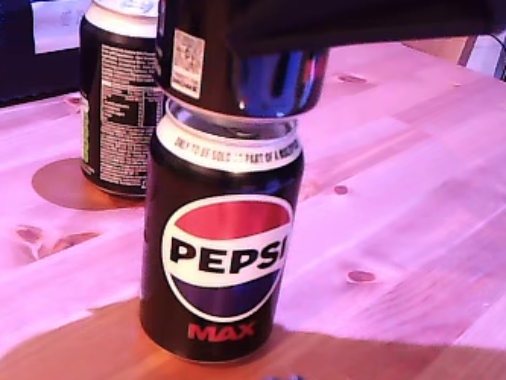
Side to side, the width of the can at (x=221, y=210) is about 59 mm.
